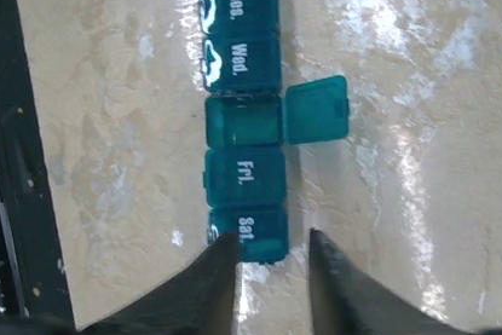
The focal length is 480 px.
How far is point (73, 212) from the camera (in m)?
0.28
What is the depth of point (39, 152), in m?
0.28
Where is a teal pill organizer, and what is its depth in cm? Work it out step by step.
Position in the image: (261, 226)
Endpoints: (247, 209), (250, 262)
Apparent size = √((250 - 247)² + (262 - 209)²) = 53 px
Physical size ≈ 2.7 cm
Depth = focal length · physical size / apparent size = 480 · 2.7 / 53 = 24.5 cm
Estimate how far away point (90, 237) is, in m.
0.27
